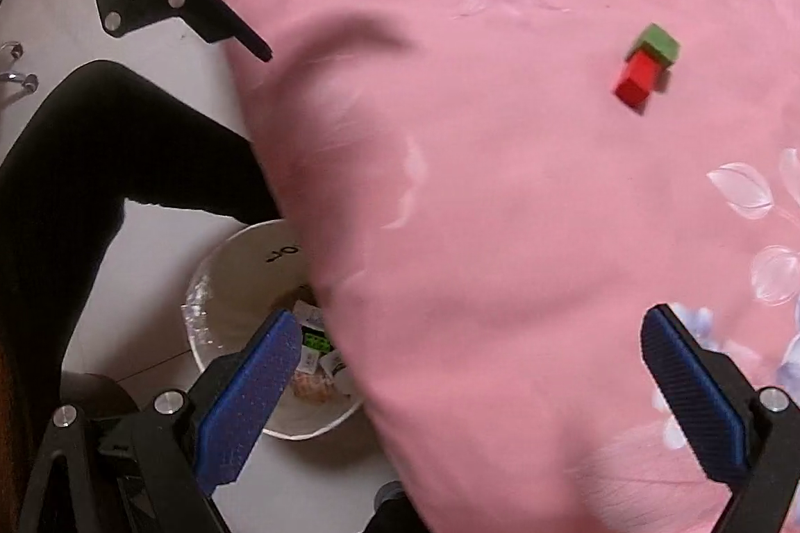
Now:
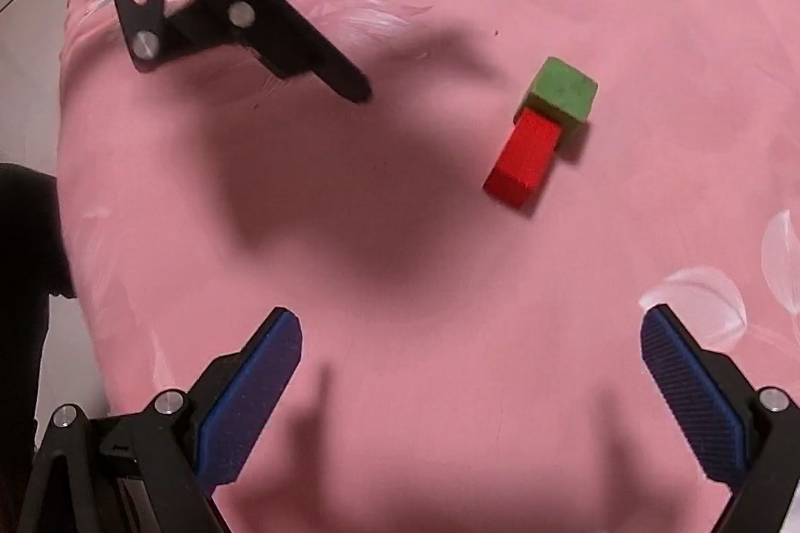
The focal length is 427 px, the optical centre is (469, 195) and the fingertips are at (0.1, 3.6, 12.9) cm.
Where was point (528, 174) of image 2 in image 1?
[643, 86]
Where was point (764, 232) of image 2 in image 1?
[780, 154]
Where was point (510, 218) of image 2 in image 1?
[629, 112]
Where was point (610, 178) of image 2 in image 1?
[688, 105]
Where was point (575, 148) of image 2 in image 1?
[663, 86]
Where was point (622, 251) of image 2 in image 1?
[697, 145]
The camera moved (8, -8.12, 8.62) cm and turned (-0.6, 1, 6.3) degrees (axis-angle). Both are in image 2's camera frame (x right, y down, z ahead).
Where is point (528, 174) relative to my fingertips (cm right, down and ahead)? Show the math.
Same point in image 1: (643, 86)
Lens distortion: too large to triangulate
Estimated depth ≈ 18.1 cm
Right of the camera = (x - centre x) · depth / focal length = (528 - 469) · 18.1 / 427 = 2.5 cm
Down from the camera = (y - centre y) · depth / focal length = (174 - 195) · 18.1 / 427 = -0.9 cm
Offset = (right, down, depth) - fingertips = (2.5, -0.9, 18.1) - (0.1, 3.6, 12.9) = (2.4, -4.5, 5.2) cm
Would the fingertips close on that exact spot? no
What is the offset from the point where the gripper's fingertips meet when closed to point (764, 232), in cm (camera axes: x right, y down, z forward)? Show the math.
Same point in image 1: (780, 154)
Lens distortion: too large to triangulate
Estimated depth ≈ 19.4 cm
Right of the camera ≈ 16.3 cm
Down from the camera ≈ 2.0 cm
Offset = (right, down, depth) - fingertips = (16.3, 2.0, 19.4) - (0.1, 3.6, 12.9) = (16.2, -1.6, 6.5) cm
Would the fingertips close on that exact spot? no
